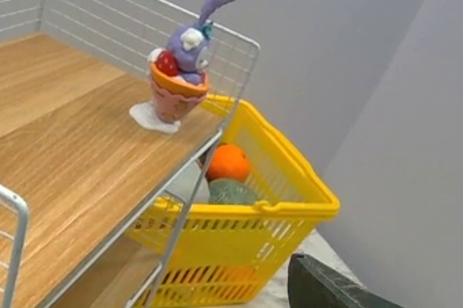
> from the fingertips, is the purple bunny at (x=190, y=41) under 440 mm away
Yep
